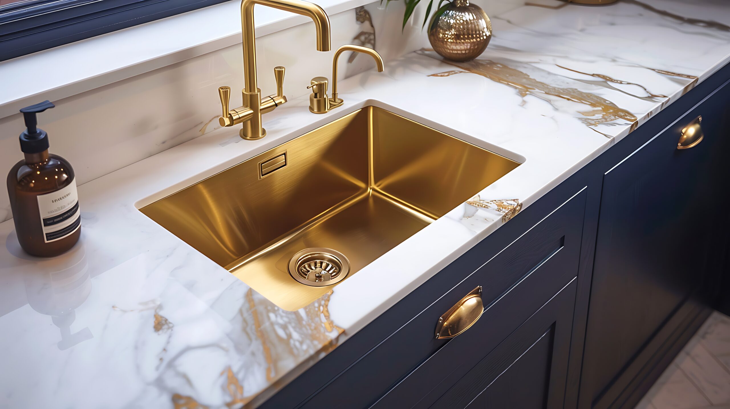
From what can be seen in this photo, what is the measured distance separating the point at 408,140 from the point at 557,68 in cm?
48

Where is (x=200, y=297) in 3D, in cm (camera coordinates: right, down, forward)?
(-22, 12, 79)

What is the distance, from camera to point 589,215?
1.23m

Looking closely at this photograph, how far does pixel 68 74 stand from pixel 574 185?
0.91m

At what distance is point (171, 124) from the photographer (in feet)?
3.72

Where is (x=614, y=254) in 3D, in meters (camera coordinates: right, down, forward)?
(0.59, 0.12, 1.39)

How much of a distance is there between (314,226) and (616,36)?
1045 mm

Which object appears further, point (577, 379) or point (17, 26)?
point (577, 379)

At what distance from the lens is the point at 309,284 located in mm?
1137

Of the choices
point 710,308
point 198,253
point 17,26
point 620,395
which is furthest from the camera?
point 710,308

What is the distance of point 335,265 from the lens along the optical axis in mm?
1211

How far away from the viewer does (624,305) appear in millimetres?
1541

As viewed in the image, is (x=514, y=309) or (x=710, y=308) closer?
(x=514, y=309)

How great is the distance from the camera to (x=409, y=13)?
147 centimetres

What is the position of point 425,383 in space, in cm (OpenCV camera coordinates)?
(9, 28, 92)

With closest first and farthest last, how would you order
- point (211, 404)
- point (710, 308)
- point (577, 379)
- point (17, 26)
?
point (211, 404), point (17, 26), point (577, 379), point (710, 308)

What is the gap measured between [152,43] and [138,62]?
11 centimetres

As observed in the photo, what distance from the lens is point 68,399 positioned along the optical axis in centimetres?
65

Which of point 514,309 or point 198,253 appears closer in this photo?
point 198,253

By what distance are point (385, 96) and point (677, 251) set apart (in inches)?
39.8

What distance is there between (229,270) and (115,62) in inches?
17.2

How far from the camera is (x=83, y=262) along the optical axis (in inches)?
33.5

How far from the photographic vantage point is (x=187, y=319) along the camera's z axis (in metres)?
0.75
